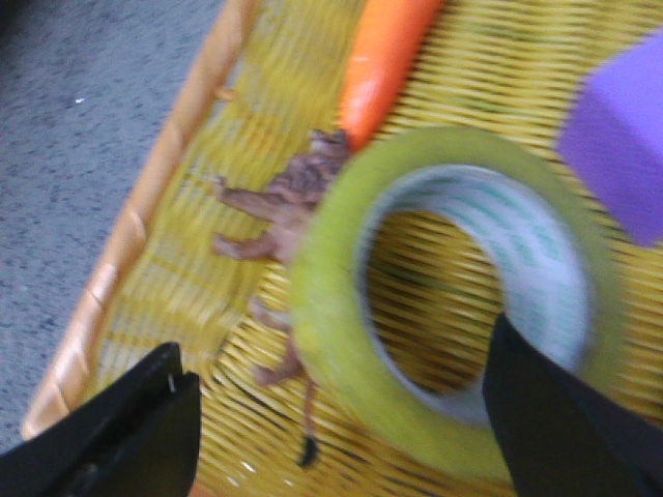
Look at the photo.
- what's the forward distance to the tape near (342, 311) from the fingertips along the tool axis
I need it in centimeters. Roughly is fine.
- around 4 centimeters
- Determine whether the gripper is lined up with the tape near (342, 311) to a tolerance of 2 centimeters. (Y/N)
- Y
